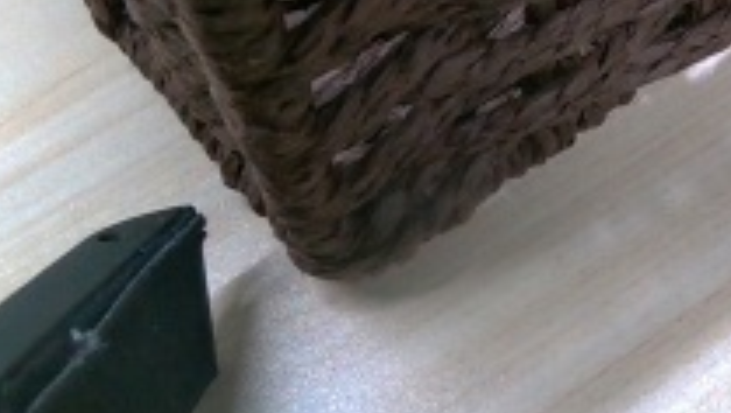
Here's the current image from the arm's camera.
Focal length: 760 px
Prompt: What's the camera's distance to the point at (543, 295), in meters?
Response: Roughly 0.115 meters

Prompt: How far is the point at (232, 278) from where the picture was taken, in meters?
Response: Roughly 0.123 meters

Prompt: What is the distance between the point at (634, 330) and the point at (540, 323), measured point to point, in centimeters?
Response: Roughly 1.4 centimeters

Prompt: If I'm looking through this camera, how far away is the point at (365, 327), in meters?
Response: Roughly 0.116 meters

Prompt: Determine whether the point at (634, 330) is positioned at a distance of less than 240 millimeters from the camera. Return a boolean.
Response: True

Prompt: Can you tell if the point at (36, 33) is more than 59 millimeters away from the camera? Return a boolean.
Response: True

